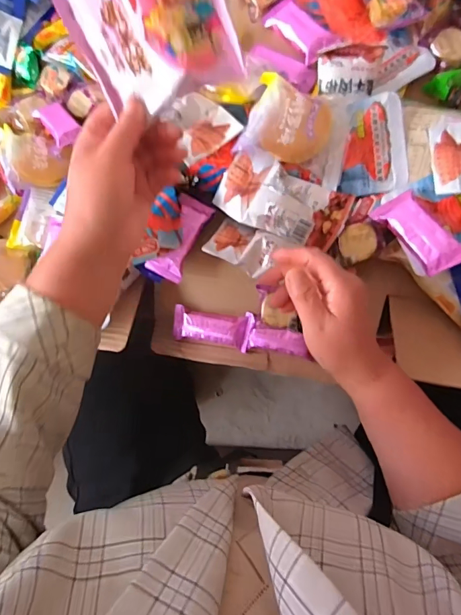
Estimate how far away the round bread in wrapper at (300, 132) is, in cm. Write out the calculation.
Edges: (249, 113), (344, 151)
Physical size ≈ 10.7 cm
Size in pixels = √((344 - 249)² + (151 - 113)²) = 102 px
Focal length ≈ 410 px
Depth = focal length × physical size / size in pixels = 410 × 10.7 / 102 = 43.0 cm
